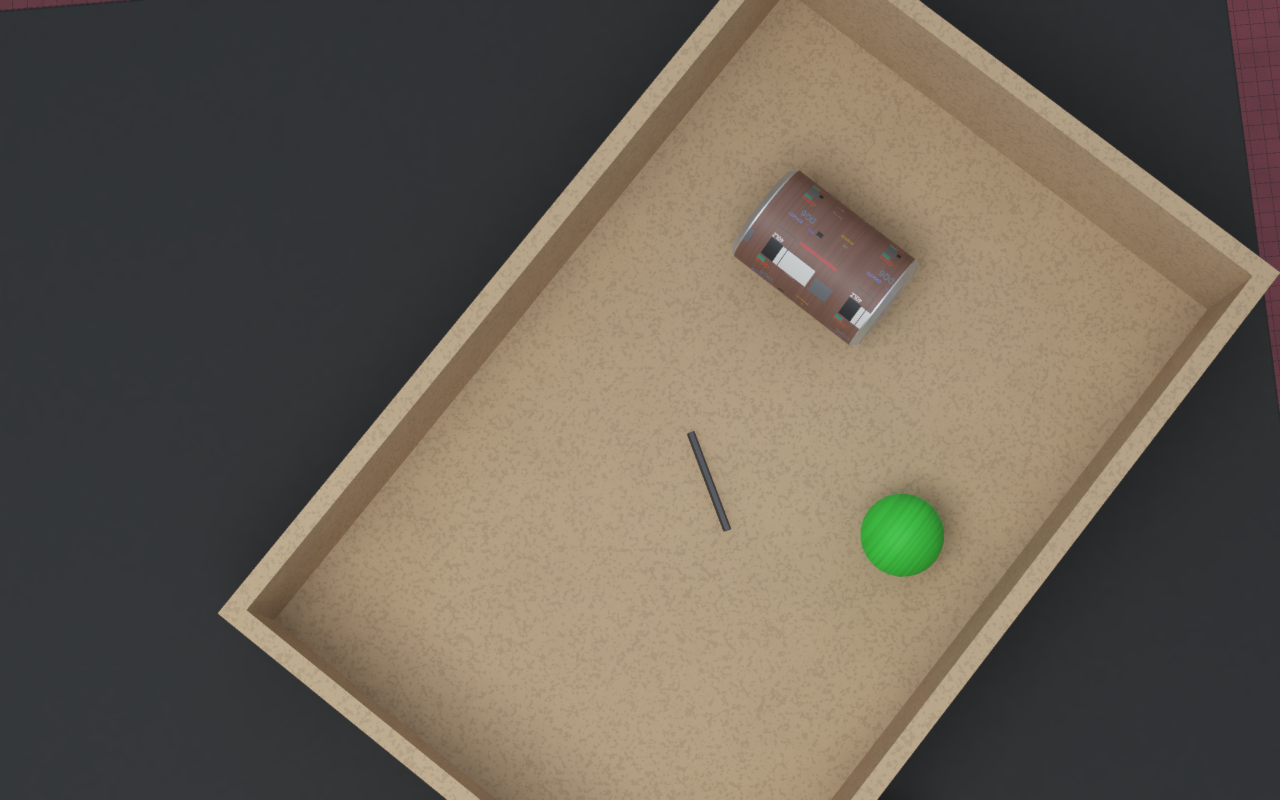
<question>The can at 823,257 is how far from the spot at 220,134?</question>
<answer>1.4 feet.</answer>
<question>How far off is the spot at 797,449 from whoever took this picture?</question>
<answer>5.2 feet.</answer>
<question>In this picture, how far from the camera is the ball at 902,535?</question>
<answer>5.0 feet.</answer>
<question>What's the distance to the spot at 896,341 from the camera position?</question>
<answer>5.2 feet.</answer>
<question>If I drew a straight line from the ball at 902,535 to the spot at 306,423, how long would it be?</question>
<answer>1.4 feet.</answer>
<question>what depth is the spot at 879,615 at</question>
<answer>5.1 feet.</answer>
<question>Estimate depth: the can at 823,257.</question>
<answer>5.0 feet.</answer>
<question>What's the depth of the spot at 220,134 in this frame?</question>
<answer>5.3 feet.</answer>
